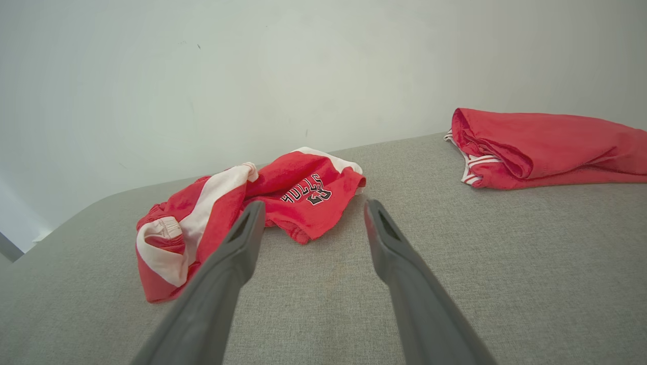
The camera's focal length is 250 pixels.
From the viewpoint of this photo, the printed leg @ (307, 194) is 11.8 in away.
The z-distance from the camera to the spot at (190, 59) is 23.0 in.
The picture puts the spot at (345, 18) at a depth of 20.3 in.
Between the spot at (151, 292) and the spot at (61, 121), the greater distance from the camera belongs to the spot at (61, 121).
The range from the camera to the spot at (416, 331) is 2.4 in.
The camera is separated from the spot at (526, 93) by 21.2 in.
The distance from the printed leg @ (307, 194) to the spot at (345, 18) is 16.1 in.
